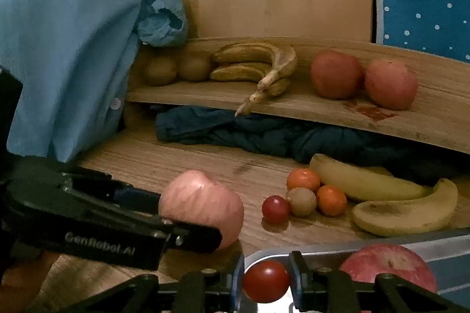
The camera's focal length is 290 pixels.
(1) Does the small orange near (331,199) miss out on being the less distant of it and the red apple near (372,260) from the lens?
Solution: yes
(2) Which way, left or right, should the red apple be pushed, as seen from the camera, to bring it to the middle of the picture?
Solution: left
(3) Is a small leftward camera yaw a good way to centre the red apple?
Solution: no
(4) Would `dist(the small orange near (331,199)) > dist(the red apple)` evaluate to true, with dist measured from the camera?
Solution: yes
